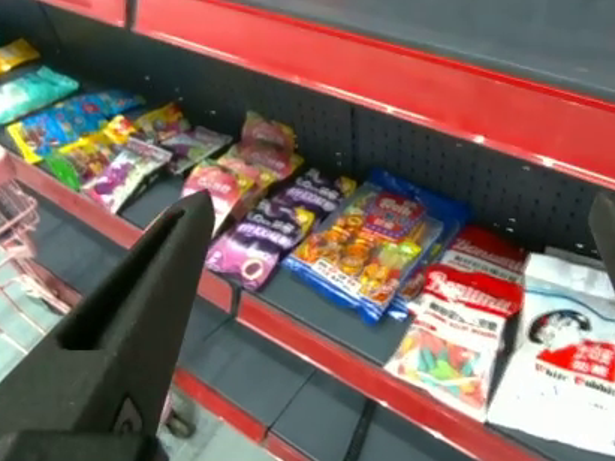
(1) Is the spot at pixel (563,358) or is the spot at pixel (497,135) the farther one from the camera?
Solution: The spot at pixel (563,358).
(2) Quick one: depth of the spot at pixel (362,241)?
Solution: 0.705 m.
(3) The spot at pixel (210,135) is it farther from camera than the spot at pixel (454,165)? Write 1 for yes and 0 for no.
Solution: 1
